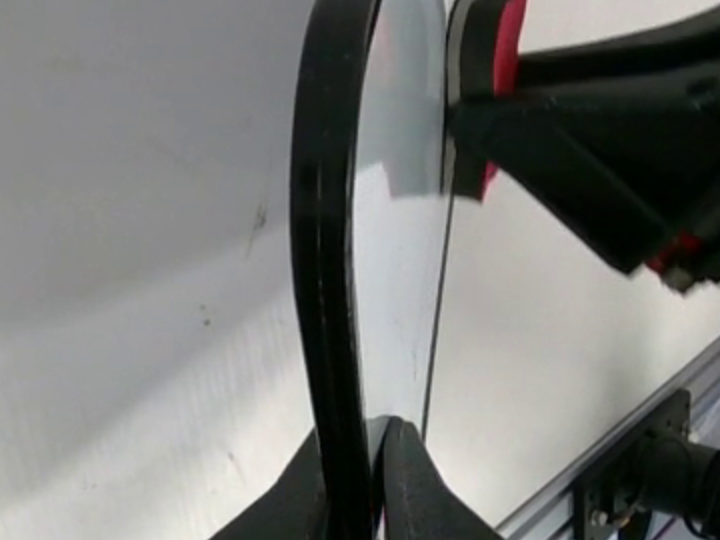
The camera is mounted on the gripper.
Question: Tell me the distance between the camera and point (x=455, y=241).
Answer: 42.4 cm

Question: What's the as-the-crow-flies distance from point (x=465, y=475) to point (x=147, y=215)?
Answer: 26.5 cm

Question: Quick one: depth of point (x=517, y=263)?
Answer: 47.3 cm

Question: Give me the depth of point (x=465, y=475).
Answer: 46.0 cm

Question: Let me check the distance from point (x=473, y=225) to point (x=5, y=227).
Answer: 25.5 cm

Question: What's the depth to point (x=147, y=215)?
Answer: 28.5 cm

Question: Depth estimate for point (x=5, y=227), please.
Answer: 24.8 cm

Question: what's the real distance point (x=455, y=241) to point (x=79, y=53)
Answer: 22.3 cm

